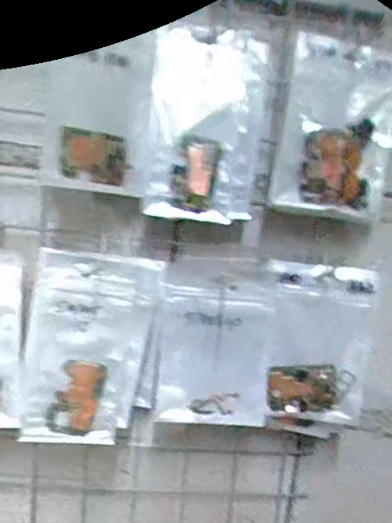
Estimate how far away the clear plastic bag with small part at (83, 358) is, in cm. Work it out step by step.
Edge pixels: (102, 253), (75, 444)
True span ≈ 17.5 cm
Span in the image = √((102 − 75)² + (444 − 253)²) = 193 px
Focal length ≈ 520 px
Distance from the camera = focal length × true span / span in the image = 520 × 17.5 / 193 = 47.2 cm
